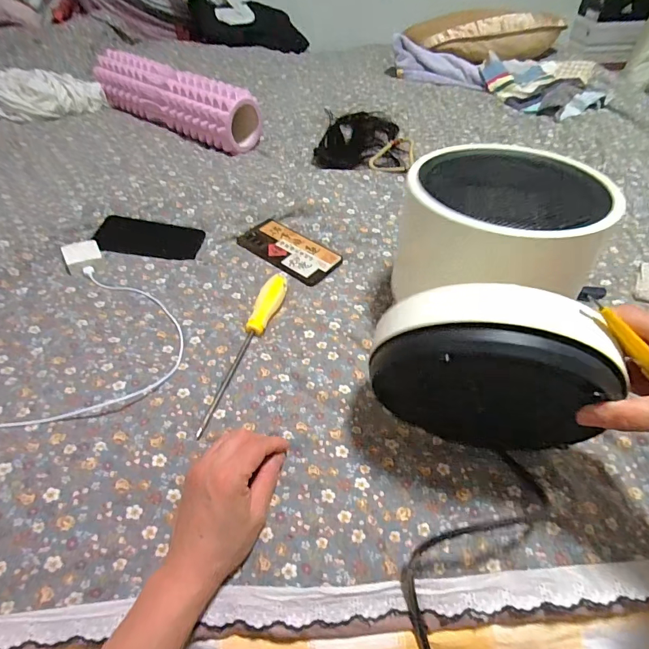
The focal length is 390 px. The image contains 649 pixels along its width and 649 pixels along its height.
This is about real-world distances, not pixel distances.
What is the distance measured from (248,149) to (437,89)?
1.935 feet

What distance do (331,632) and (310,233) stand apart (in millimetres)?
495

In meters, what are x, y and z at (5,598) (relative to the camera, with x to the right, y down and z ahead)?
(-0.247, 0.213, 0.304)

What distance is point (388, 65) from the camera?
4.329ft

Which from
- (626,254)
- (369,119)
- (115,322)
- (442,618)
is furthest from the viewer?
(369,119)

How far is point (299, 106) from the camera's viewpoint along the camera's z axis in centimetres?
99.0

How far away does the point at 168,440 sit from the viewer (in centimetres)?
37.1

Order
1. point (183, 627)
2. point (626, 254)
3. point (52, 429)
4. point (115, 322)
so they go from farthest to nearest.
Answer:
1. point (626, 254)
2. point (115, 322)
3. point (52, 429)
4. point (183, 627)

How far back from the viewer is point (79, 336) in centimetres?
46.2

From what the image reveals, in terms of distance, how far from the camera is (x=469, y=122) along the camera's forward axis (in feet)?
3.058

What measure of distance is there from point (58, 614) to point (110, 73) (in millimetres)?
1060

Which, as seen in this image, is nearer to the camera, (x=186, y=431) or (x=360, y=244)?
(x=186, y=431)

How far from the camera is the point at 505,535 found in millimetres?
334

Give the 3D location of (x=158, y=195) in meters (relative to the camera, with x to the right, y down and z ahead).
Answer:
(-0.286, -0.222, 0.674)

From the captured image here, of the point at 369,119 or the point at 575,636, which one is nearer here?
the point at 575,636

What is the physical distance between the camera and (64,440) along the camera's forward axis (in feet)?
1.176

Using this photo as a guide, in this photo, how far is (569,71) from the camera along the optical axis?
3.660 ft

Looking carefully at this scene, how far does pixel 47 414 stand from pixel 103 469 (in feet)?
0.297

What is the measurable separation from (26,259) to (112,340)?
8.51 inches

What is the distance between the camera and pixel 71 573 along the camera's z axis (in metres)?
0.313

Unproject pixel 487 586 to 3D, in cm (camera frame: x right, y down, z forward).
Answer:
(13.4, 21.6, 32.3)

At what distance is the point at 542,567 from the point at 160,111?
3.357 feet

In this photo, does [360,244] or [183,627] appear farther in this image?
[360,244]
